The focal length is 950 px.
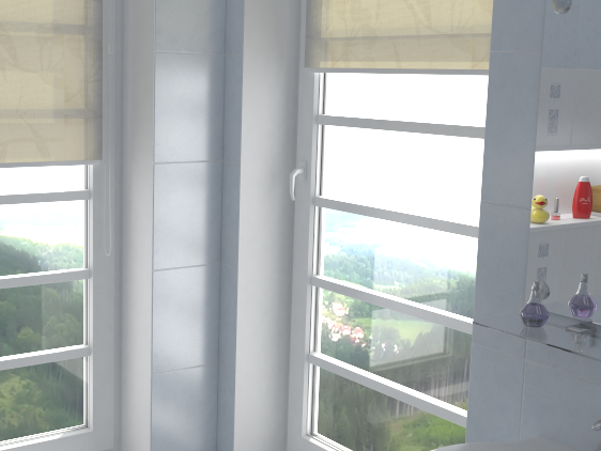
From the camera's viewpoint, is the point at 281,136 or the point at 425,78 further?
the point at 281,136

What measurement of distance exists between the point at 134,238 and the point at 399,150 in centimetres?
89

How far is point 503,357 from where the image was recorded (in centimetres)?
216

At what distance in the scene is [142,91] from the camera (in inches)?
113

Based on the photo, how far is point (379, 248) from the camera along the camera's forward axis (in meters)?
2.77

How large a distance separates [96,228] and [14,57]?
0.59 meters

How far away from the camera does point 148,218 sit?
2.90m

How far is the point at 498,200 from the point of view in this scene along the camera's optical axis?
214cm

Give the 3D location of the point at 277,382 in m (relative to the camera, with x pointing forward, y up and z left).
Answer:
(3.15, -0.52, 0.08)

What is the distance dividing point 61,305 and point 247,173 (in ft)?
2.36

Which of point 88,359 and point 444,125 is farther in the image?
point 88,359

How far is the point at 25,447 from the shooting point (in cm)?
292

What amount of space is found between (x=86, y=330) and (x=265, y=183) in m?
0.75

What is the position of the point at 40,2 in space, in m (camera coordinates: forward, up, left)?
(2.73, 0.65, 0.76)

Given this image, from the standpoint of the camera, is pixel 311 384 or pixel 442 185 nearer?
pixel 442 185

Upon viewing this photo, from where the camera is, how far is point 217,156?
299 cm

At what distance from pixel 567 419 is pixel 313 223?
1.16 meters

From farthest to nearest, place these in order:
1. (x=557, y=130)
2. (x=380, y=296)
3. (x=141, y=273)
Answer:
1. (x=141, y=273)
2. (x=380, y=296)
3. (x=557, y=130)

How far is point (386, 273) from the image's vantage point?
2.75 metres

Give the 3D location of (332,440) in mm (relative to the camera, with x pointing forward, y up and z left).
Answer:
(3005, -679, -98)

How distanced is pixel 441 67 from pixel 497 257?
59cm

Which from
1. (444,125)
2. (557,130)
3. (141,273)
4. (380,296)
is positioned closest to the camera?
(557,130)

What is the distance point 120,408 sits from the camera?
314 centimetres
